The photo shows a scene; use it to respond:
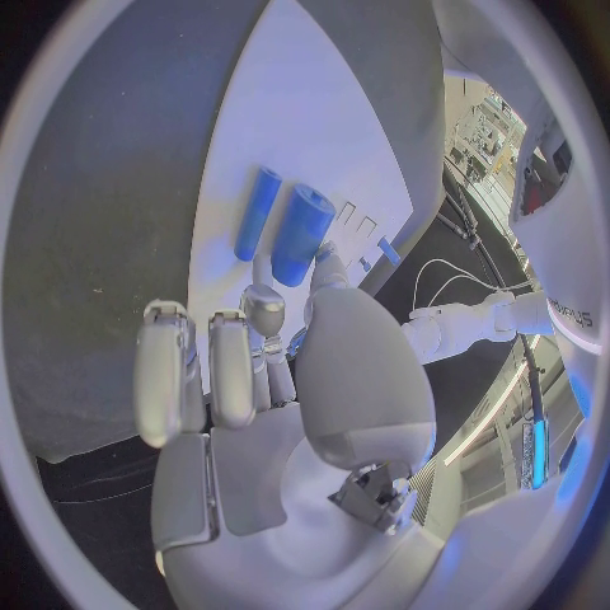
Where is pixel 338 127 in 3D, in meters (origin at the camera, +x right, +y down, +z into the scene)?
(0.027, -0.098, 0.093)

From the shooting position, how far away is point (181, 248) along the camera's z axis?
0.300 feet

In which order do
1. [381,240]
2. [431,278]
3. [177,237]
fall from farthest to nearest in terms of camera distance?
[431,278], [381,240], [177,237]

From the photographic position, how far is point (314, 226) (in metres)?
0.104

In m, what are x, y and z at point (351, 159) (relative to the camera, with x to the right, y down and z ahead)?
(0.043, -0.096, 0.119)

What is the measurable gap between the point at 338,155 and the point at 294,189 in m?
0.047

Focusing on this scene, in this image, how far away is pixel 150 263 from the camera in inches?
3.21

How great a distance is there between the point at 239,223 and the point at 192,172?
41 mm

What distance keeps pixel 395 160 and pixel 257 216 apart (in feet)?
0.573

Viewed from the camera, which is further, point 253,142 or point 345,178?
point 345,178

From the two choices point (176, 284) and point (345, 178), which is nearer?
point (176, 284)

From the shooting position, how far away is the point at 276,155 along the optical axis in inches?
3.39

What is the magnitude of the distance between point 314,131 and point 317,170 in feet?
0.083

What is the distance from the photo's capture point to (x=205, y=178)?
7.2 cm

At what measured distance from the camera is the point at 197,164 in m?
0.067

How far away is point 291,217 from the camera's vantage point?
10.5cm

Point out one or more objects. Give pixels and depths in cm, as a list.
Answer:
- thin blue cylinder [259,211]: 9.0 cm
- thick blue cylinder [301,234]: 10.7 cm

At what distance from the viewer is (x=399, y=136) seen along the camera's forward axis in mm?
128
